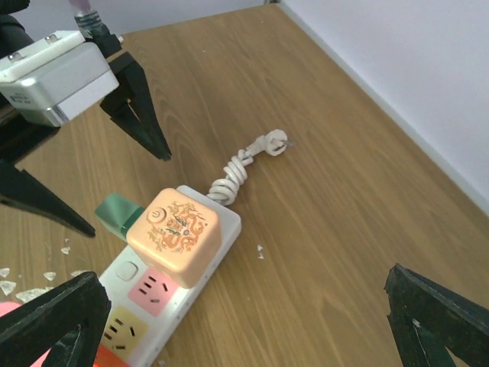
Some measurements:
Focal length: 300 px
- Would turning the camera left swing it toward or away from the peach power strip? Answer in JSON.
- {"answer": "toward"}
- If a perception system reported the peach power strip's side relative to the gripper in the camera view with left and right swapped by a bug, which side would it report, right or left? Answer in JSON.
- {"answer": "right"}
